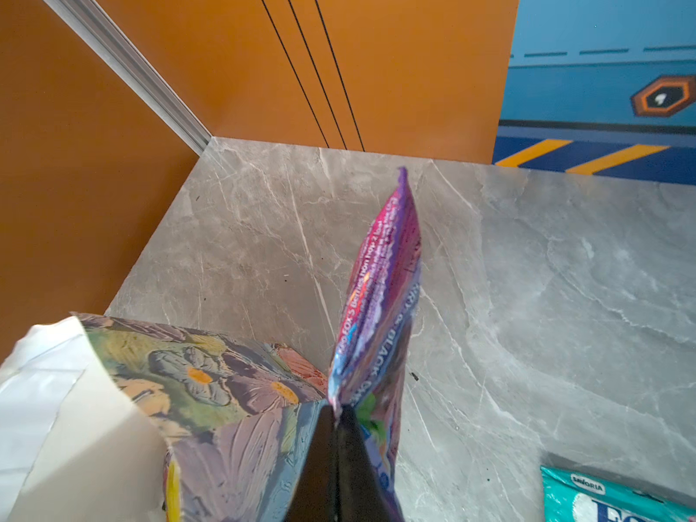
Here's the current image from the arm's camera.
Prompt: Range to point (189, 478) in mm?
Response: It's about 124 millimetres away.

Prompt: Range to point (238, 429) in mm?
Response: It's about 164 millimetres away.

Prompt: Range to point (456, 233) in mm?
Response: It's about 406 millimetres away.

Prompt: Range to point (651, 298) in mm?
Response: It's about 317 millimetres away.

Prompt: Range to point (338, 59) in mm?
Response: It's about 374 millimetres away.

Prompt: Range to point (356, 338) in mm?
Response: It's about 97 millimetres away.

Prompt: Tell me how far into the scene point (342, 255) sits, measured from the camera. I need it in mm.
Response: Its depth is about 447 millimetres.

